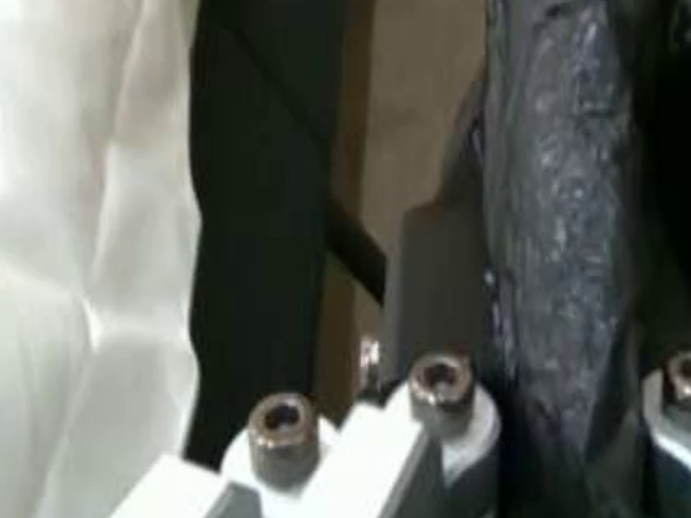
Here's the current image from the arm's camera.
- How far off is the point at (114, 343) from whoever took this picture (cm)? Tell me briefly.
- From the lens, the point at (114, 343) is about 25.9 cm away.
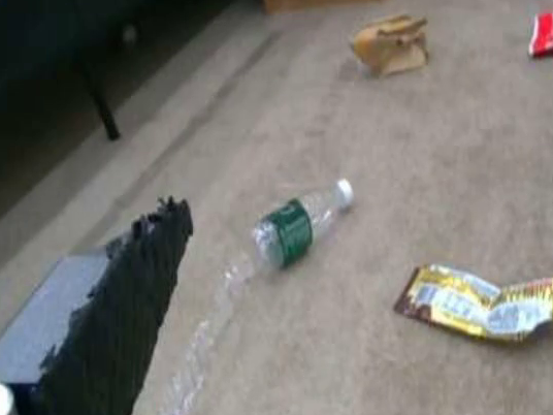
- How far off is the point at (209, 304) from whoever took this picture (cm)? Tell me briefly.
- From the lens, the point at (209, 304) is about 76.1 cm away.
